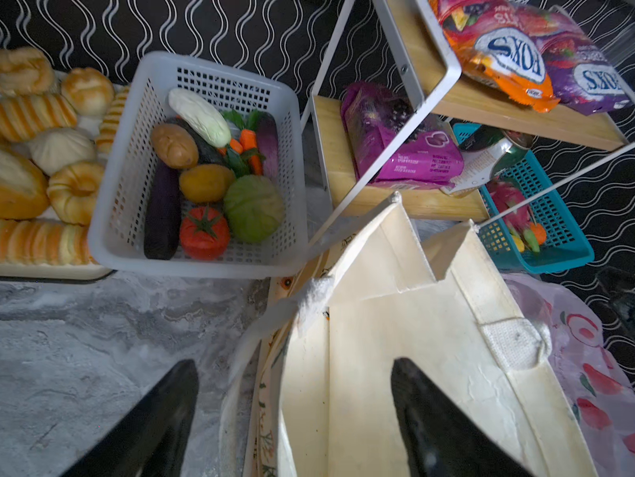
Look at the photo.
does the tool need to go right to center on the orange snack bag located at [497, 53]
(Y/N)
Y
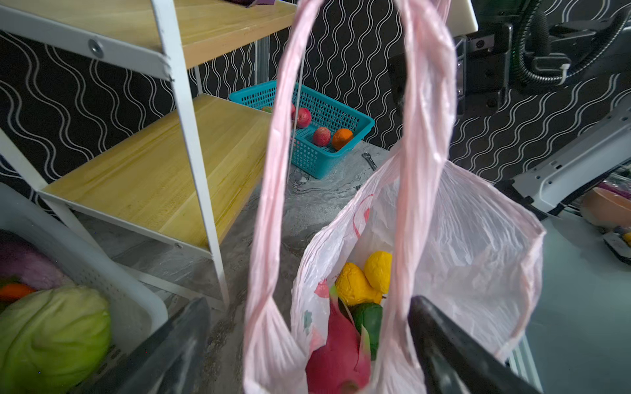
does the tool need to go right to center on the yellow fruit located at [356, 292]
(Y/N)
Y
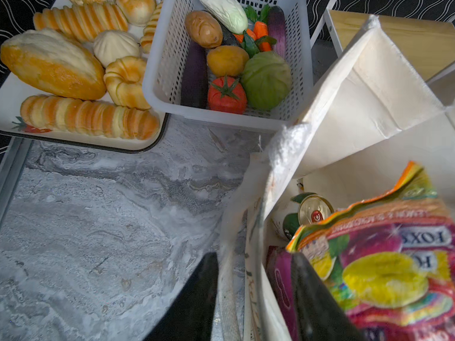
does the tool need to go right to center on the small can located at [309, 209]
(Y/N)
Y
